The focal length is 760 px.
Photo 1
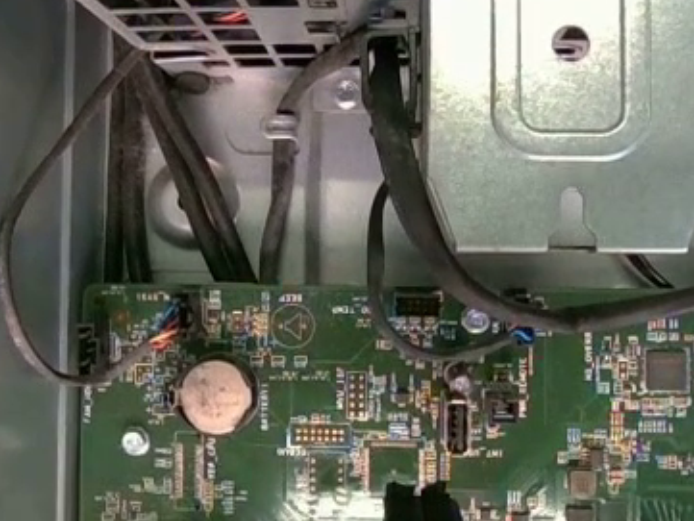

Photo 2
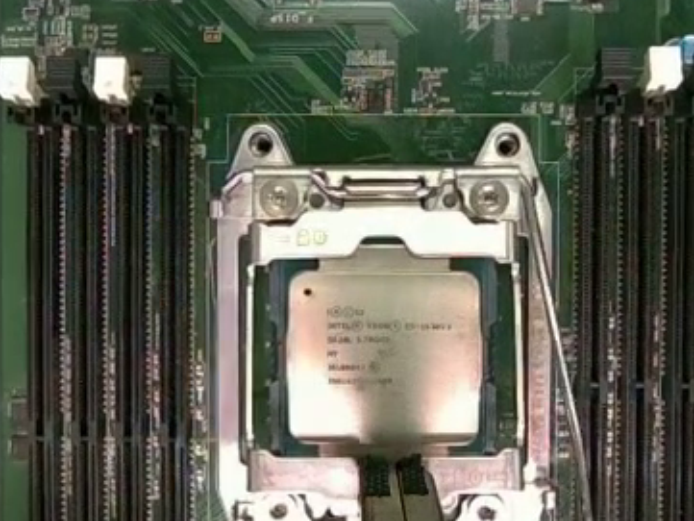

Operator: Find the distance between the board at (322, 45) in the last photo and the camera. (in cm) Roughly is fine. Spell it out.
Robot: seventeen centimetres
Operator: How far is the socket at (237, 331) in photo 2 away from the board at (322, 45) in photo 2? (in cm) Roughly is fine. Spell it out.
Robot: seven centimetres
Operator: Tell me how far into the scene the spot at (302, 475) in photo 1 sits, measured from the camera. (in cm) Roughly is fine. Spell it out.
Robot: twenty-two centimetres
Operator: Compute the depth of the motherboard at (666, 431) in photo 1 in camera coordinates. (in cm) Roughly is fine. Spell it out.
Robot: twenty-one centimetres
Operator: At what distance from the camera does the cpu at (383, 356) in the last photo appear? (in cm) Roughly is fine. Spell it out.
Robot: seventeen centimetres
